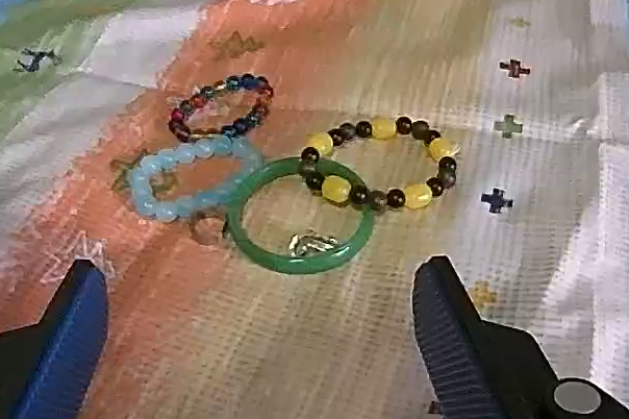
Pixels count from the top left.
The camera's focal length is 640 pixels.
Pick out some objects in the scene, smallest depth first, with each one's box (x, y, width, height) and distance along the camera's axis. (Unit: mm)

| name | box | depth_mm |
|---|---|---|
| green jade bangle | [224, 157, 152, 118] | 291 |
| multicolored bead bracelet | [300, 116, 157, 96] | 306 |
| light blue bead bracelet | [128, 134, 137, 88] | 354 |
| multicolored bead bracelet | [168, 74, 106, 69] | 407 |

